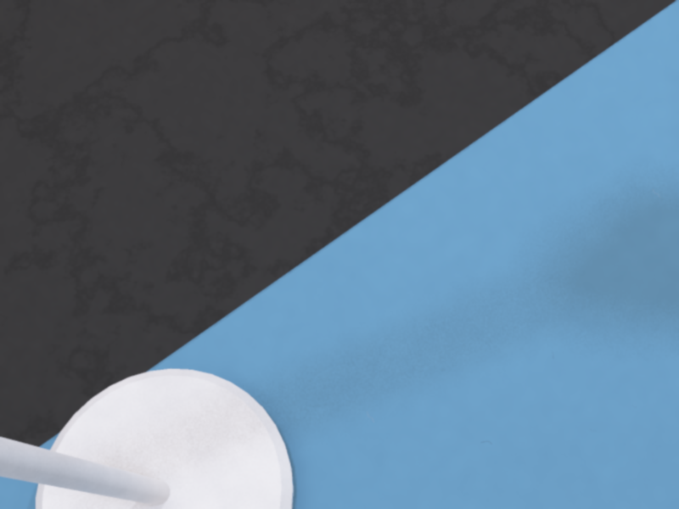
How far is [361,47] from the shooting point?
1575 millimetres

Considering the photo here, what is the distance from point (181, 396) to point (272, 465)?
0.058 metres

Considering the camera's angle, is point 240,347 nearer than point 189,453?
No

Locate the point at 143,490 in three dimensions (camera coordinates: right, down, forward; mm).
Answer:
(-87, 105, 361)

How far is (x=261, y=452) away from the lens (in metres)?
0.398

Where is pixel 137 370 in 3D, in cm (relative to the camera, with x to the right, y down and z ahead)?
(-32.3, 18.5, 130.5)

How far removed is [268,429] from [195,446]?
0.036 m

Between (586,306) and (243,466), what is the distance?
0.668 feet

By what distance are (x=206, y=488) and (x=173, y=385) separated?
0.178 feet

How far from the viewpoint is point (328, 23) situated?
5.248 ft

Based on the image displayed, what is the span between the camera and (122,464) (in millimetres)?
396

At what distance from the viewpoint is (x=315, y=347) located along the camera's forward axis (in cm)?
43.9

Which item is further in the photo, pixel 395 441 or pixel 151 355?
pixel 151 355

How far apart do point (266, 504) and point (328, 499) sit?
0.113ft

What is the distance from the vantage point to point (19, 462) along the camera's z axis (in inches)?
10.44

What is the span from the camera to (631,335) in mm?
441

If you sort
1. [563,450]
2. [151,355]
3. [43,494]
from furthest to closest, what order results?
[151,355]
[563,450]
[43,494]

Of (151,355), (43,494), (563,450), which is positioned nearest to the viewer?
(43,494)

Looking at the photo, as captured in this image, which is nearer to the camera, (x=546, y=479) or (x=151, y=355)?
(x=546, y=479)

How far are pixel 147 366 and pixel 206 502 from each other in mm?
953

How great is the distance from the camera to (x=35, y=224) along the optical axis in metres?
1.416

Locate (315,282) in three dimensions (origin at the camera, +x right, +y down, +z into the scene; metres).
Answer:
(-0.014, 0.015, 0.455)

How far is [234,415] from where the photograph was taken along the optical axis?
405 mm
